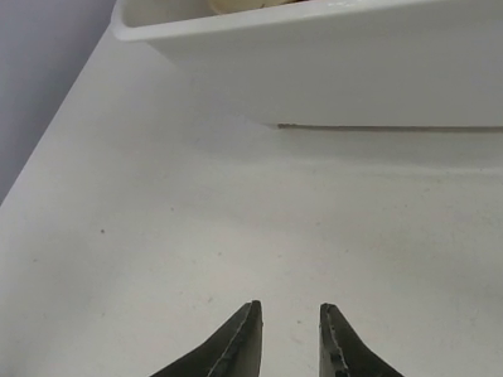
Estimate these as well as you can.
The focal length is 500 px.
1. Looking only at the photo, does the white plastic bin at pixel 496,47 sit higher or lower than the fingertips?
In the photo, the white plastic bin at pixel 496,47 appears higher than the fingertips.
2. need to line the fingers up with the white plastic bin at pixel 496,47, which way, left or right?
Looks like right.
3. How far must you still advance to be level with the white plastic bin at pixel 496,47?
I'd say 17 cm.
